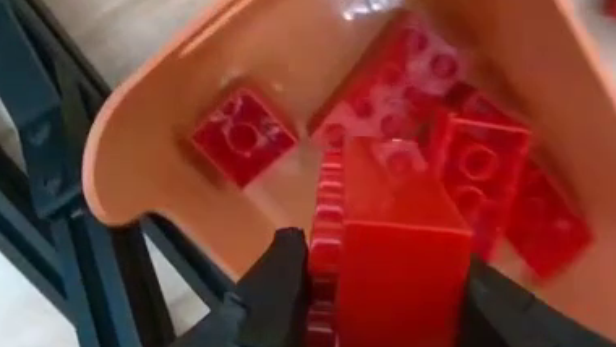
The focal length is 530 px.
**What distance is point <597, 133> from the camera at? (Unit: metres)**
0.174

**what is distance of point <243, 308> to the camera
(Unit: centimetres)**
7.2

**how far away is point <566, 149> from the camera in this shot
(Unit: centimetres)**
21.0

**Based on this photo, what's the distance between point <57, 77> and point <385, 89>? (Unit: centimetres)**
11.9

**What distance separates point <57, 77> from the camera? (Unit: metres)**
0.184

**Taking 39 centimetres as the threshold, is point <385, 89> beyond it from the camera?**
No.

